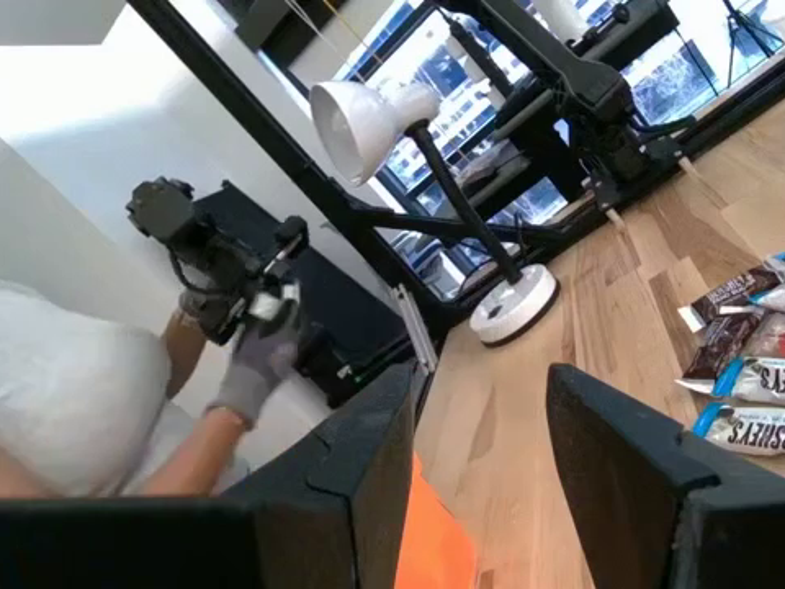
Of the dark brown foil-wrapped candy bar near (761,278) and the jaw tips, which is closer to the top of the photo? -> the dark brown foil-wrapped candy bar near (761,278)
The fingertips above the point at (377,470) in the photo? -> yes
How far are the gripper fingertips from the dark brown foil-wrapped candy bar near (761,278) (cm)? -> 35.0 cm
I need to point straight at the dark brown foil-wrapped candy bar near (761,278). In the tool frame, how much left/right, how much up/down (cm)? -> right by 21.9 cm, down by 6.5 cm
